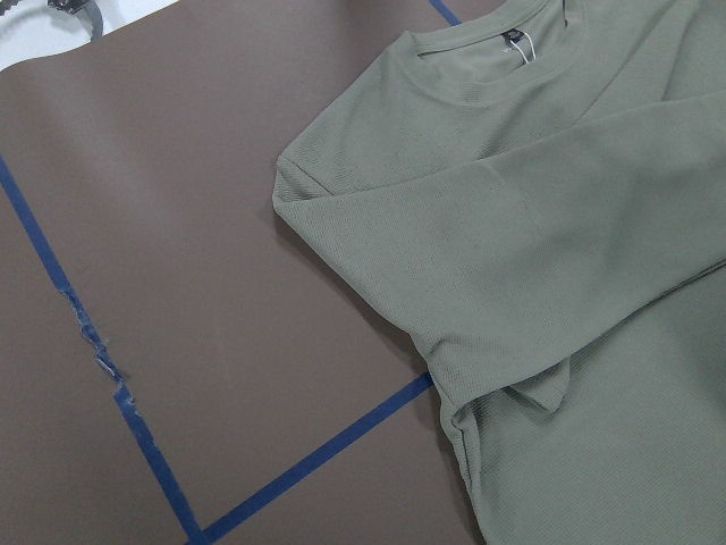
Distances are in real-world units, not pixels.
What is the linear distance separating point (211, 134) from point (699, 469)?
436mm

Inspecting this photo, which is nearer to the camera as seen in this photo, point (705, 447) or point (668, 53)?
point (705, 447)

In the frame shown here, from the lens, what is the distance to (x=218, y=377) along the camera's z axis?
0.37 metres

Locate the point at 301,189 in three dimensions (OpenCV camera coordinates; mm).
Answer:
(-49, -68, 417)

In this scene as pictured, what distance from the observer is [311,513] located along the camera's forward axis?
0.34 m

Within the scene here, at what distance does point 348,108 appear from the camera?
445mm

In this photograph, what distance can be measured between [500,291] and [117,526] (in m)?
0.30

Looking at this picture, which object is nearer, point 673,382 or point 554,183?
point 673,382

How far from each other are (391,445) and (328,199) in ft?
0.62

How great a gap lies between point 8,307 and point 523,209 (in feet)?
1.28

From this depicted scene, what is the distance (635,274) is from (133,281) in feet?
1.23

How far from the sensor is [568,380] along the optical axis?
0.36 metres

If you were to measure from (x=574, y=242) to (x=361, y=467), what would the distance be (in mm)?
230

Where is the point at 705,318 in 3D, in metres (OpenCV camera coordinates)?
(0.255, 0.032, 0.393)

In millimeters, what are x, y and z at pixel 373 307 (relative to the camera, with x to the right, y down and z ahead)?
(7, 23, 383)

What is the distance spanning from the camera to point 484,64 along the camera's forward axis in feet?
1.53

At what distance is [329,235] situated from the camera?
40.2cm

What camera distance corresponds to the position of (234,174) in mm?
421

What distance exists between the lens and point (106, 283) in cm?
38.6

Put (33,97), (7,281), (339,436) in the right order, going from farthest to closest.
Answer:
(33,97)
(7,281)
(339,436)

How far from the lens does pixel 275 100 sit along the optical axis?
1.465ft

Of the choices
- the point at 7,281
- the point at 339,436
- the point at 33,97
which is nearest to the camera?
the point at 339,436
